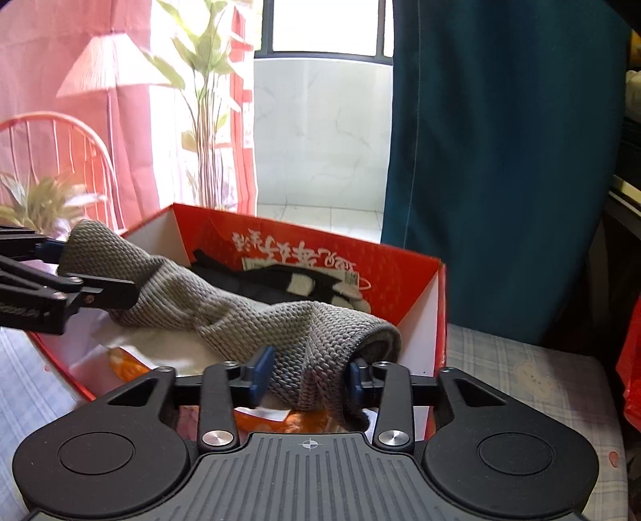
Input: From the viewpoint of this shot, is the spot at pixel <141, 227> under 230 mm away?
Output: No.
Input: From the viewpoint of this shot, is the spot at pixel <212, 109> under 1000 mm away?
Output: Yes.
Input: From the viewpoint of this shot, is the spot at pixel <113, 436> under 100 mm away?
Output: Yes.
Input: From the viewpoint of this shot, is the spot at pixel <380, 89> under 3000 mm away?
Output: Yes.
Input: From the viewpoint of this shot, is the spot at pixel <523, 388> under 500 mm away?
Output: Yes.
Input: From the viewpoint of this shot, is the spot at pixel <464, 151> under 200 mm away?
Output: No.
